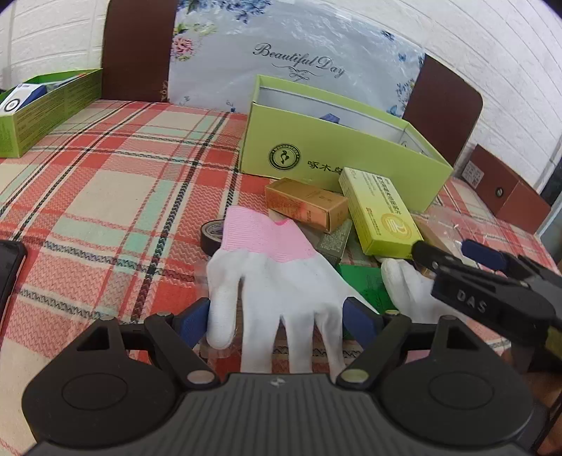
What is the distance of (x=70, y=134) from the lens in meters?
0.29

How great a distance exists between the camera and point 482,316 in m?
0.12

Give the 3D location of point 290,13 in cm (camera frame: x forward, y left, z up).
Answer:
(34.1, -2.4, 40.3)

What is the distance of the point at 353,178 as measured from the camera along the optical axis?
284 mm

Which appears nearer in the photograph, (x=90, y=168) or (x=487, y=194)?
(x=90, y=168)

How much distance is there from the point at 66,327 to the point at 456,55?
0.77 meters

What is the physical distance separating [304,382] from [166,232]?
0.19 m

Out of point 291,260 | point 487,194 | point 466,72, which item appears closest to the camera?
point 291,260

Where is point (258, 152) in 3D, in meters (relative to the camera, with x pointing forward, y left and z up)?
(0.284, 0.021, 0.096)

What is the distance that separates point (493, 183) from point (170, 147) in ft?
2.26

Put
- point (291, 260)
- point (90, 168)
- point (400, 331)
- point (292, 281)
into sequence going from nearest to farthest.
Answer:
point (400, 331)
point (292, 281)
point (291, 260)
point (90, 168)

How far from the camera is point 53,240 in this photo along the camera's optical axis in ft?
0.56

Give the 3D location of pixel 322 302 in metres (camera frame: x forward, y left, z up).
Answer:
(0.165, -0.030, -0.043)

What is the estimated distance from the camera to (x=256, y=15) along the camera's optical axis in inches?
13.44

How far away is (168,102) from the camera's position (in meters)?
0.44

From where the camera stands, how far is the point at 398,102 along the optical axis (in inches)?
18.04

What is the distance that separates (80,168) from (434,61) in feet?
2.16

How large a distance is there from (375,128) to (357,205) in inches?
9.83

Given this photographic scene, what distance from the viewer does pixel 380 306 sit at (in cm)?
18.7

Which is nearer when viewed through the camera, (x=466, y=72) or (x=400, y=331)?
(x=400, y=331)

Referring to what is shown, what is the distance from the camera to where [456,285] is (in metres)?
0.14

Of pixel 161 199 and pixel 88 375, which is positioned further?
pixel 161 199

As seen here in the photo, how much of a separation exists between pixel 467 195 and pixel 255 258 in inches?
22.22
